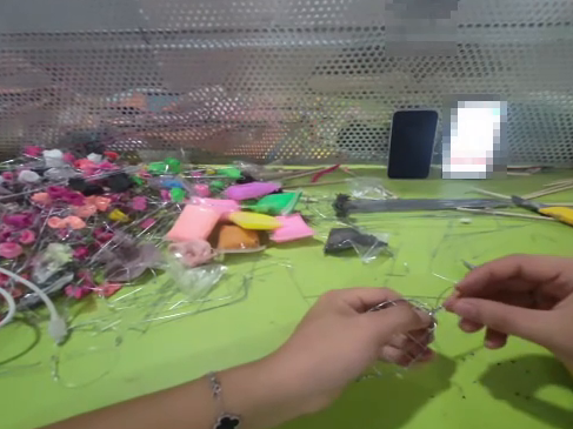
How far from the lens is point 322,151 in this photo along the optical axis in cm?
73.9

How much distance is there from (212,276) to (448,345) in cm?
24.8

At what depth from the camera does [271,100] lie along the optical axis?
0.997 m

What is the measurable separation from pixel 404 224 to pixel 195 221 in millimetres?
275

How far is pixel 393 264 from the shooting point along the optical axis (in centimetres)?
42.1

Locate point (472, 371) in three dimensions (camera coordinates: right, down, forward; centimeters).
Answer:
(15.0, 16.9, 28.5)

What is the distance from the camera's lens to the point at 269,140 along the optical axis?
0.829 meters

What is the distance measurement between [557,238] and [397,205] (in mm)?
210

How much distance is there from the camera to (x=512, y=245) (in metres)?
0.441

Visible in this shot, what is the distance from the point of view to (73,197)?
454 millimetres

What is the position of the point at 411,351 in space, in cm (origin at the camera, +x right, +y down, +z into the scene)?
(9.4, 13.7, 26.9)

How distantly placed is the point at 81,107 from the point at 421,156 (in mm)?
809

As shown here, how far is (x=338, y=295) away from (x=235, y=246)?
7.67 inches

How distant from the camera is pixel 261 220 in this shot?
0.476 m

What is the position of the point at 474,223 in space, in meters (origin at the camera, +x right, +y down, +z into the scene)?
(0.257, 0.016, 0.490)

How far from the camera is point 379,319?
0.238 meters

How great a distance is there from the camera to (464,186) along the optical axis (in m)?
0.588
